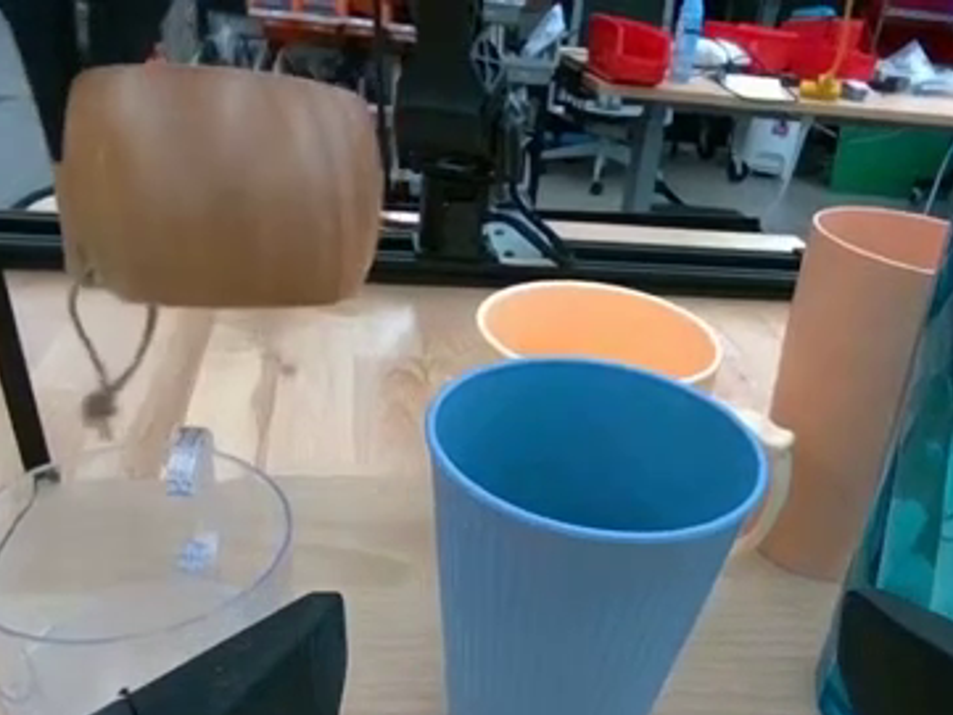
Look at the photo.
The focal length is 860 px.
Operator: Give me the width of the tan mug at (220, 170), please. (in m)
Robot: ~0.063 meters
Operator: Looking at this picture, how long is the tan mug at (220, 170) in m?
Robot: ~0.093 meters
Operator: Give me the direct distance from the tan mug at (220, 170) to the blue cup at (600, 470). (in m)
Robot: ~0.133 meters
